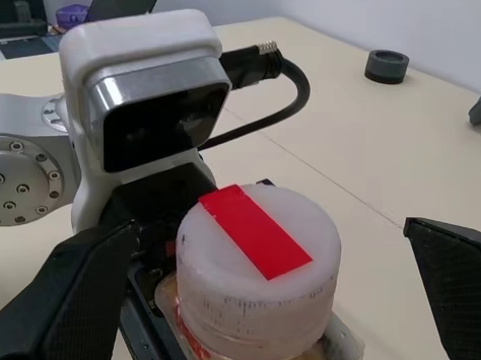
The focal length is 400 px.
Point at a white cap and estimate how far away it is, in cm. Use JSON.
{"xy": [251, 318], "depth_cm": 9.1}
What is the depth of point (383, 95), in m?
0.605
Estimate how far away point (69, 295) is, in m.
0.065
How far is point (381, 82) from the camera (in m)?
0.645
